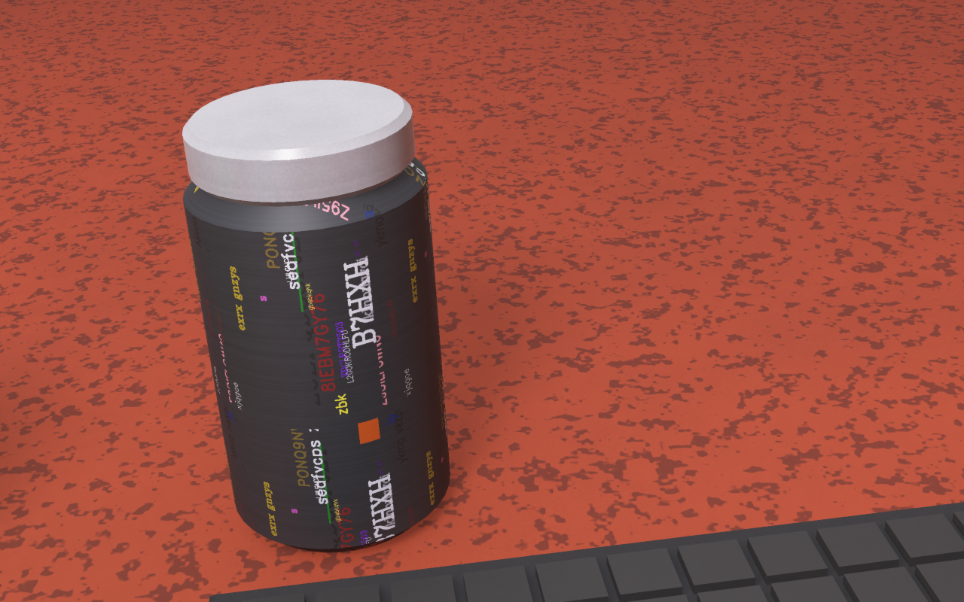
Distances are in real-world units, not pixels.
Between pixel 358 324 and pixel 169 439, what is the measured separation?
12.7 centimetres

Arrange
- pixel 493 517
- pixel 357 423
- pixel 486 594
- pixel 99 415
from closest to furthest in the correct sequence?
pixel 486 594
pixel 357 423
pixel 493 517
pixel 99 415

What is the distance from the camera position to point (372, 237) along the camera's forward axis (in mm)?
327

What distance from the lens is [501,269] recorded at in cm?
53.4

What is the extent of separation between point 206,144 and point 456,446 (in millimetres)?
143

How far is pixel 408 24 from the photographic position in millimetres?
894

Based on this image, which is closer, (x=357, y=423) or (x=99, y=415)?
(x=357, y=423)

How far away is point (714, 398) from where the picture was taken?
0.435 m

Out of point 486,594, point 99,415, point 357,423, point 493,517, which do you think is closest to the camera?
point 486,594

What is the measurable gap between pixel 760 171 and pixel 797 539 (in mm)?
309

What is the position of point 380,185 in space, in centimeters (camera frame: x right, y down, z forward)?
(-2.6, -3.0, 32.9)

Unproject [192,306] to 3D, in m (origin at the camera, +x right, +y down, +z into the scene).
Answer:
(-0.117, 0.002, 0.519)

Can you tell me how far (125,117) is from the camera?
0.743m

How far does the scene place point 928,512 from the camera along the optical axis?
1.150ft

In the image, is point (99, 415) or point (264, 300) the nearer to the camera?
point (264, 300)

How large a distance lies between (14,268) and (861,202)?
376mm

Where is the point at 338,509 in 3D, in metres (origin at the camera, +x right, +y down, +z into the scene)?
(-0.040, 0.058, 0.357)

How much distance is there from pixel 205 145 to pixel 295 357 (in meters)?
0.059

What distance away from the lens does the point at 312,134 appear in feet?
1.059

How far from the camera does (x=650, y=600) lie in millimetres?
320

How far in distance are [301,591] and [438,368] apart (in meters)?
0.074

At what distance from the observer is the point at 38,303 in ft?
1.734
